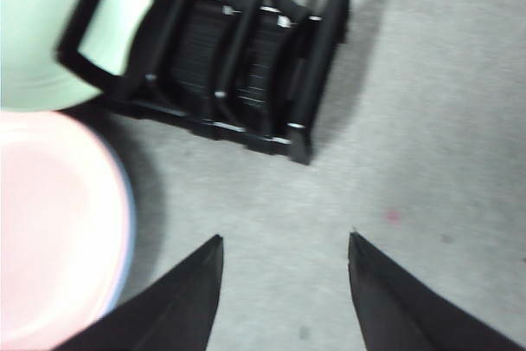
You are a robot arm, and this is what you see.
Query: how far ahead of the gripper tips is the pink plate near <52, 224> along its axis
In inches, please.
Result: The pink plate near <52, 224> is 6.0 in ahead.
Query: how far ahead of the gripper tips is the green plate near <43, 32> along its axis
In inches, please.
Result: The green plate near <43, 32> is 8.4 in ahead.
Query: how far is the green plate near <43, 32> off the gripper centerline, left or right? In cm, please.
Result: Roughly 18.6 cm left.
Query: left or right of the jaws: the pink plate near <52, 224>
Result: Left, that's it.
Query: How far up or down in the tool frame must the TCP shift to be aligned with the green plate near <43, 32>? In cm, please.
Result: The gripper should go 4.9 cm up.
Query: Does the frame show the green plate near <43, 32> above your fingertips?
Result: Yes.
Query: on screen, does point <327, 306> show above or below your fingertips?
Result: Point <327, 306> appears below the fingertips in the photo.
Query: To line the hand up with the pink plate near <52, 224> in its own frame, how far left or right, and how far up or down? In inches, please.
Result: You'd move 6.9 in left and 3.3 in down.
